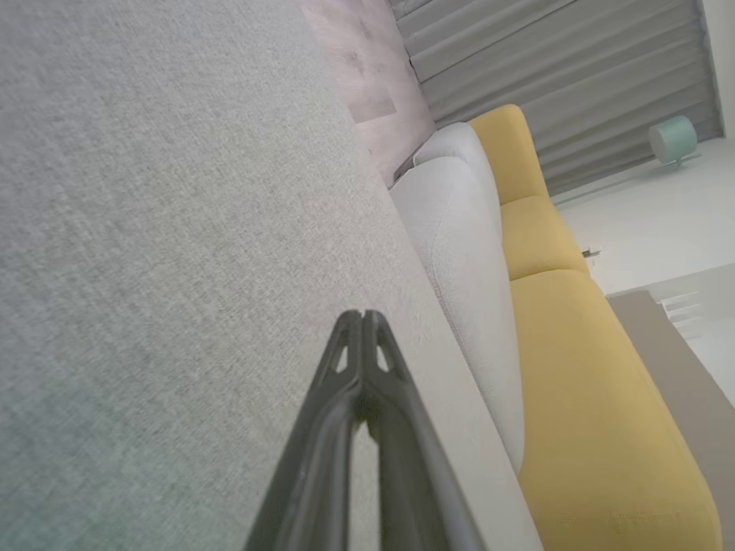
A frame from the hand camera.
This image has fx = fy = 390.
Query: depth from camera for the spot at pixel 164,268
Answer in centimetres.
Result: ~13 centimeters
Query: depth from camera for the spot at pixel 688,113
Answer in centimetres.
Result: ~306 centimeters
Query: depth from camera for the spot at pixel 674,349
Answer in centimetres.
Result: ~137 centimeters
Query: depth from camera for the spot at pixel 278,55
Answer in centimetres.
Result: ~27 centimeters
Query: depth from camera for the spot at pixel 603,330
Answer in centimetres.
Result: ~121 centimeters
Query: depth from camera for the spot at pixel 601,112
Answer in centimetres.
Result: ~322 centimeters
